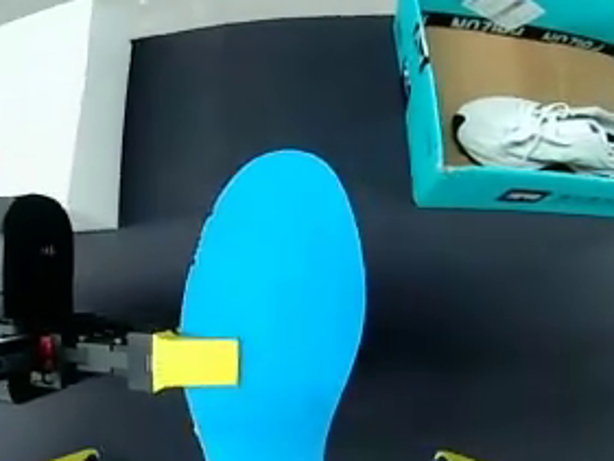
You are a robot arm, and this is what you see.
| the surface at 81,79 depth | 49cm |
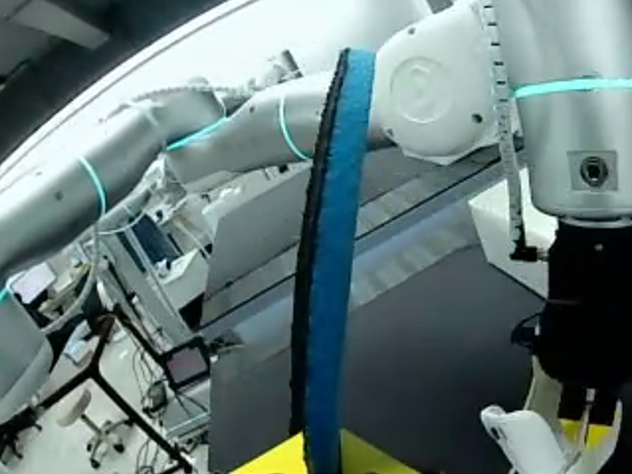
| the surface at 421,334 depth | 73cm |
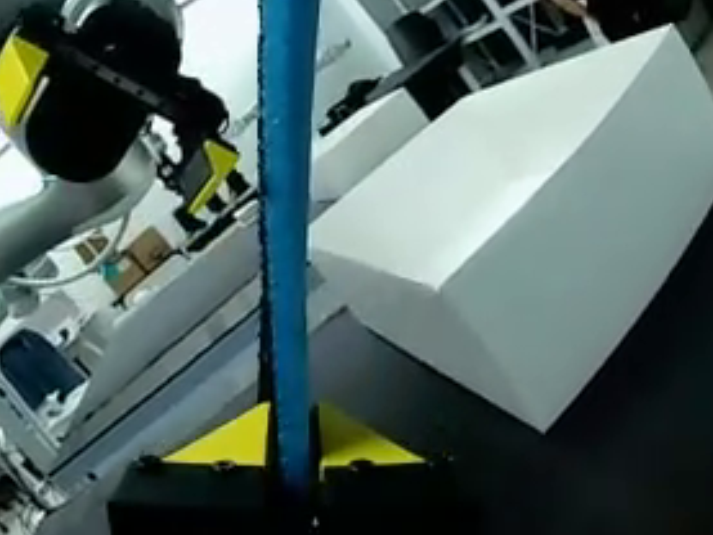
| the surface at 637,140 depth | 34cm |
